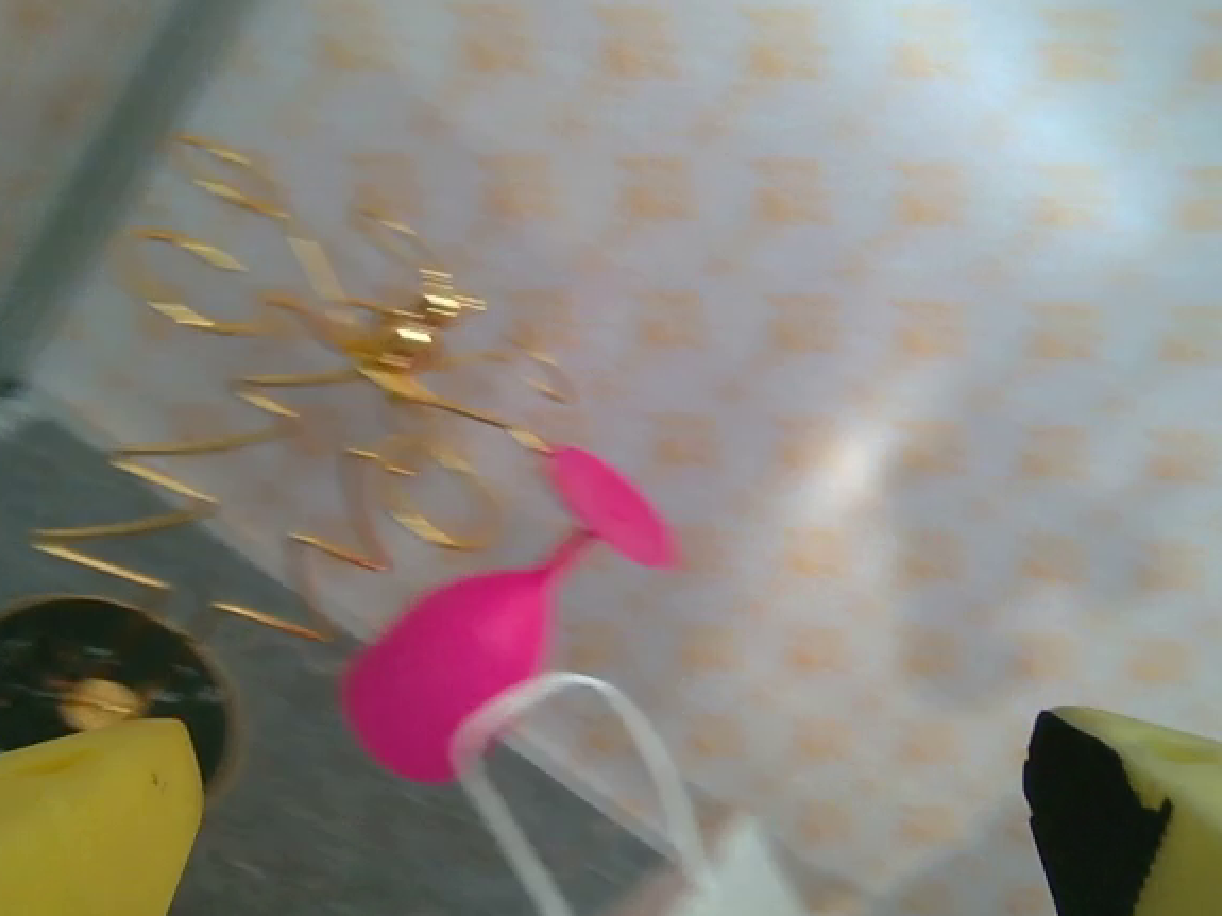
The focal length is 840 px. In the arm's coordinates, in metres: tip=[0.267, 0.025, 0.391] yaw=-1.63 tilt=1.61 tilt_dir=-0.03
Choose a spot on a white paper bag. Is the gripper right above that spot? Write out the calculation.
White paper bag: at (738, 908)
Spot straight below the gripper: below the image
Offset right in the image ≈ 0.170 m
Offset up in the image ≈ 0.139 m
Image right, in the arm's axes = (cos(yaw), sin(yaw)) = (cos(-1.63), sin(-1.63)) = (-0.059, -0.998)
Image up, in the arm's axes = (-sin(yaw), cos(yaw)) = (0.998, -0.059)
Move = offset right × image right + offset up × image up = 0.170 × (-0.059, -0.998) + 0.139 × (0.998, -0.059) = (0.129, -0.178) m
Goal = tip + move = (0.267, 0.025) + (0.129, -0.178) = (0.396, -0.153) m
Distance to move = √(0.129² + (-0.178)²) = 0.220 m
Lined up (within 0.02 m)? 0.220 ≥ 0.02, so no
